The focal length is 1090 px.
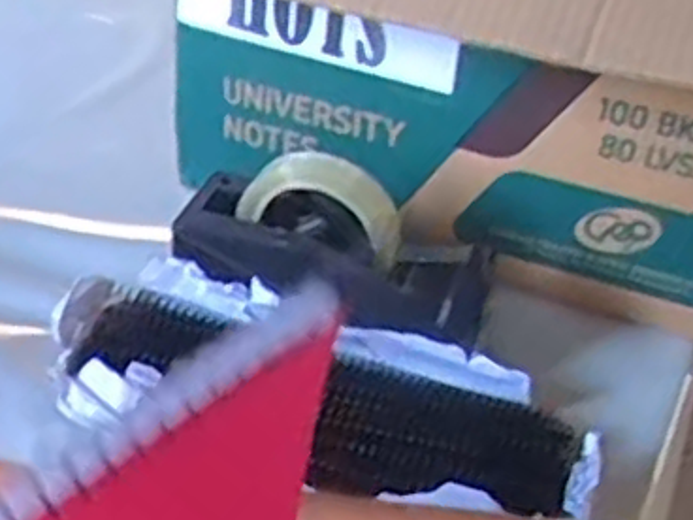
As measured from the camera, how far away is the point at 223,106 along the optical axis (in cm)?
79.1

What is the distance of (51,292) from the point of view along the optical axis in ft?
2.449

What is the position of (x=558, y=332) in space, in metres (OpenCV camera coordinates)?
(0.150, 0.051, 0.775)

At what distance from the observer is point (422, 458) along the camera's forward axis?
24.25 inches

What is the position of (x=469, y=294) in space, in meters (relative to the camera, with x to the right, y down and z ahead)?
(0.075, 0.021, 0.666)

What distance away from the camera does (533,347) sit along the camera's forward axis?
2.558ft

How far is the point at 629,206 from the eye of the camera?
0.715 metres

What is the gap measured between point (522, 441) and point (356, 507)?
25.4 centimetres

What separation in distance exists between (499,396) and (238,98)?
0.951 feet

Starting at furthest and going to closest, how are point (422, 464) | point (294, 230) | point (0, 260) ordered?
point (0, 260), point (294, 230), point (422, 464)

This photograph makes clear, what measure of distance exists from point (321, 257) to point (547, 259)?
0.576ft

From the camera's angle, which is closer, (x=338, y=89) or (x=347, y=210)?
(x=347, y=210)

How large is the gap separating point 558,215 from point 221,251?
0.766 ft

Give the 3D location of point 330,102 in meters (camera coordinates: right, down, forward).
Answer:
(-0.011, -0.110, 0.763)

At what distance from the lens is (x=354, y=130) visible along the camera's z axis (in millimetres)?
761

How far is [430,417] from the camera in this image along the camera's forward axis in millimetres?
621

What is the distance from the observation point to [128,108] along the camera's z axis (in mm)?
1019

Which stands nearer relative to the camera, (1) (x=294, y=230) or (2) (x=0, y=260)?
(1) (x=294, y=230)

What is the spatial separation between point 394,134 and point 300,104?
0.231ft

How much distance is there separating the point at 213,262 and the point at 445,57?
19.6 centimetres

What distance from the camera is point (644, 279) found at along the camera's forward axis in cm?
74.1

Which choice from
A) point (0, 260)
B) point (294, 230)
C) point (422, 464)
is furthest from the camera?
point (0, 260)
